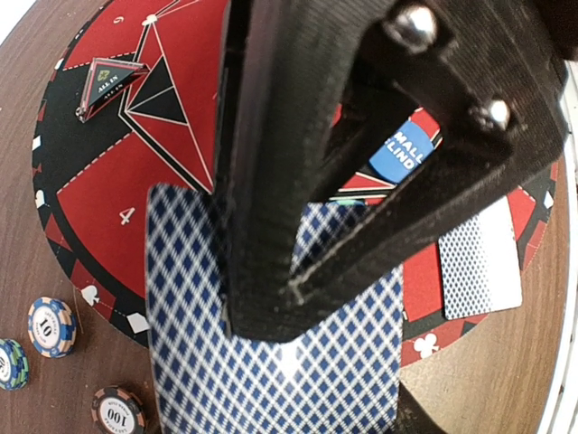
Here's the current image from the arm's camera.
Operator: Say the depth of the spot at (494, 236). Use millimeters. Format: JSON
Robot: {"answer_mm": 174}
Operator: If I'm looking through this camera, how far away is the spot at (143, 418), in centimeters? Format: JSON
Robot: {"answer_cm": 14.1}
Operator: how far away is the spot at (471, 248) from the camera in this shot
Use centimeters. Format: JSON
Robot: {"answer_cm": 17.2}
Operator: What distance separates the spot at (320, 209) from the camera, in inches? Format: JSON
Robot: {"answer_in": 2.6}
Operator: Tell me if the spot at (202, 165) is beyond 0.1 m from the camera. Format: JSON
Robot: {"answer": true}
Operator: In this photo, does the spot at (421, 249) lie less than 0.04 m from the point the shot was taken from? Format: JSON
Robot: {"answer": false}
